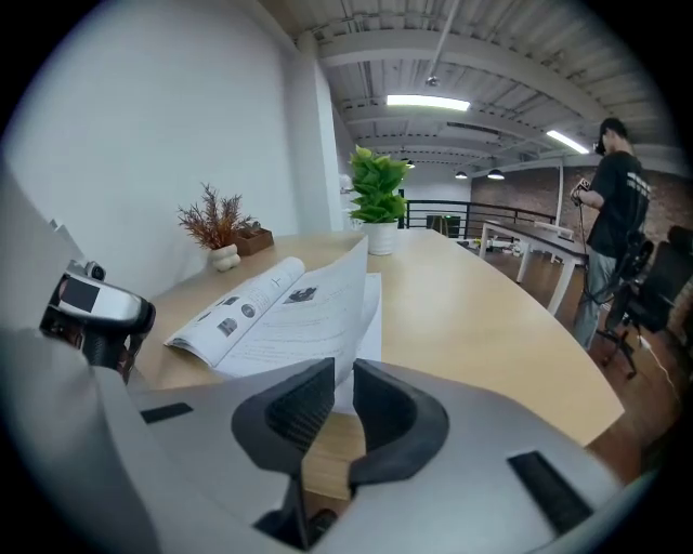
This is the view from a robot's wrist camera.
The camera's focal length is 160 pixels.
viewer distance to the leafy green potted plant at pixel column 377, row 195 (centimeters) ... 39.5
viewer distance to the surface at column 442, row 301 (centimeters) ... 23.9
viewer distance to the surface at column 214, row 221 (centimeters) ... 42.6
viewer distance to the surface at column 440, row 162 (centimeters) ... 399.6
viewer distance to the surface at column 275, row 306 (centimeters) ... 24.7
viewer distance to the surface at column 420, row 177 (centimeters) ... 427.3
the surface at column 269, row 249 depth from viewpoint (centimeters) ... 72.3
